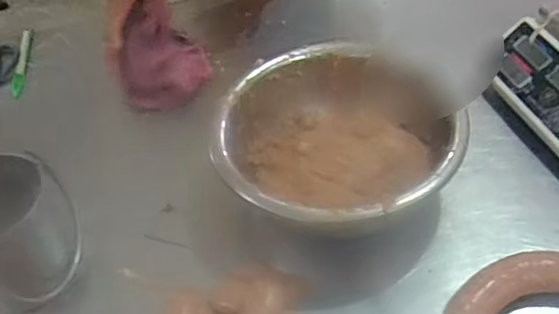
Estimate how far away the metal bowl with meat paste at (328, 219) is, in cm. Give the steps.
Edge pixels: (213, 134), (470, 134)
Actual size parallel to the image plane ≈ 30.6 cm
Size in the image = 470 - 213 = 257 px
Focal length ≈ 600 px
Depth = focal length * actual size / size in the image = 600 * 30.6 / 257 = 71.4 cm
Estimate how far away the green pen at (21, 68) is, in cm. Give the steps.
Edge pixels: (27, 29), (15, 98)
Actual size parallel to the image plane ≈ 11.4 cm
Size in the image = sqrt((27 - 15)^2 + (98 - 29)^2) = 70 px
Depth = focal length * actual size / size in the image = 600 * 11.4 / 70 = 97.7 cm
